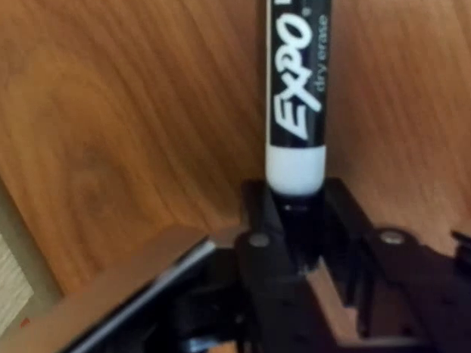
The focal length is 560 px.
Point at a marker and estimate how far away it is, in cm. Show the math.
Pixel: (289, 83)
Edges: (267, 37), (329, 38)
Apparent size = √((329 - 267)² + (38 - 37)²) = 62 px
Actual size ≈ 1.6 cm
Depth = focal length × actual size / apparent size = 560 × 1.6 / 62 = 14.5 cm
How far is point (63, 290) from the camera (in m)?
0.201
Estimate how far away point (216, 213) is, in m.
0.185
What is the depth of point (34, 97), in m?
0.182
